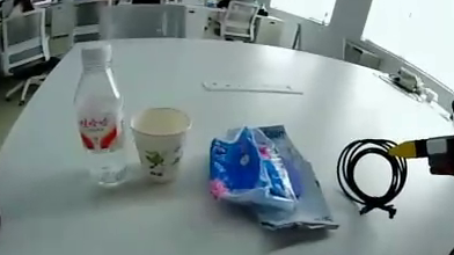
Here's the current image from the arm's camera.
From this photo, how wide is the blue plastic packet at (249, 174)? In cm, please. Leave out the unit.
10.6
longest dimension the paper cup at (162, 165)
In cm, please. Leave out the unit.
9.4
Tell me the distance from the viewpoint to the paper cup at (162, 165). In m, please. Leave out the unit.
0.289
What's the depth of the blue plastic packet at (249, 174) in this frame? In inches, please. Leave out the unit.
12.2
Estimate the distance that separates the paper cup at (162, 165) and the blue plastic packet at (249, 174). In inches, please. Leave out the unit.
4.3
